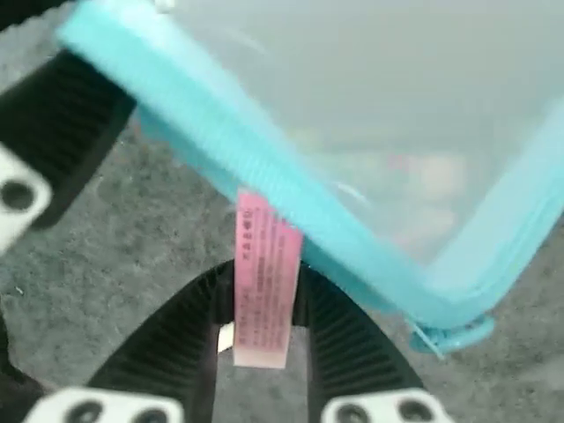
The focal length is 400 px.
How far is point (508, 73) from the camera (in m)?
0.179
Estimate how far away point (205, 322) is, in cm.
10.4
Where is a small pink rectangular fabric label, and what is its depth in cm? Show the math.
Position in the image: (261, 309)
Edge pixels: (235, 279), (296, 281)
Span in pixels = √((296 - 235)² + (281 - 279)²) = 61 px
Physical span ≈ 1.9 cm
Depth = focal length × physical span / span in pixels = 400 × 1.9 / 61 = 12.5 cm
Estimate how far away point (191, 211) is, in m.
0.201
